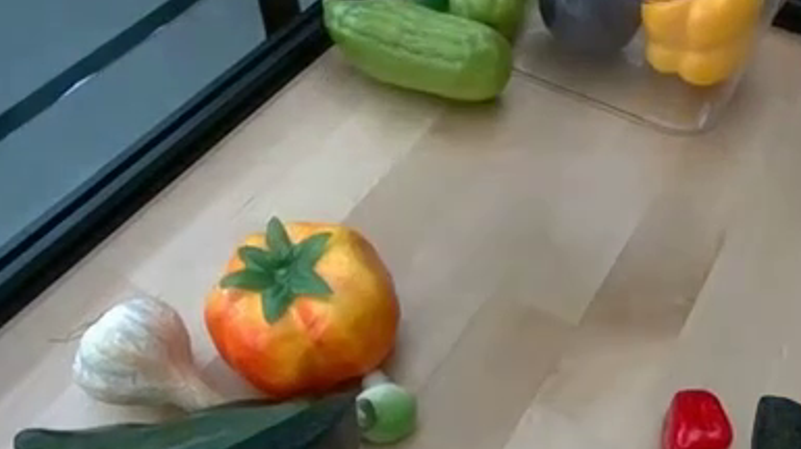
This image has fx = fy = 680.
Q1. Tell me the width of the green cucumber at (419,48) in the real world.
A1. ~0.046 m

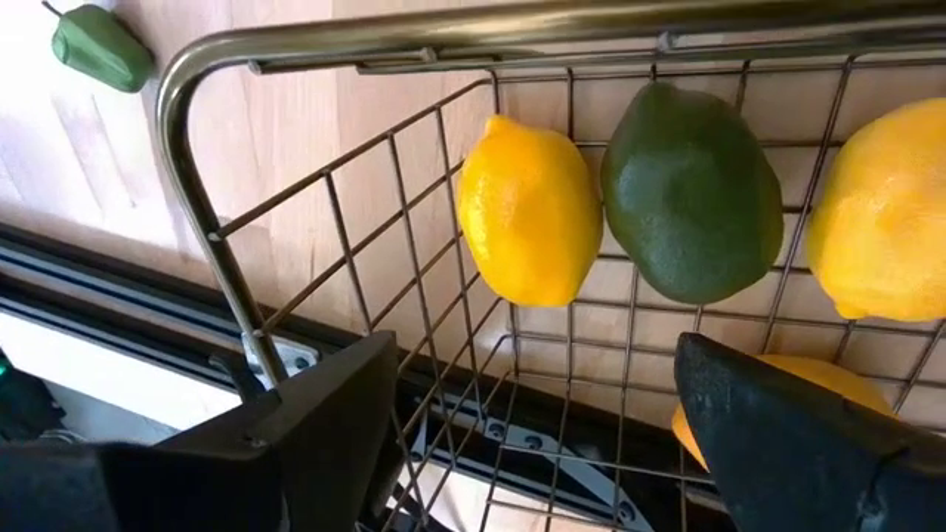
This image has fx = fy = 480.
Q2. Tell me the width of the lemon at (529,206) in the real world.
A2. ~0.052 m

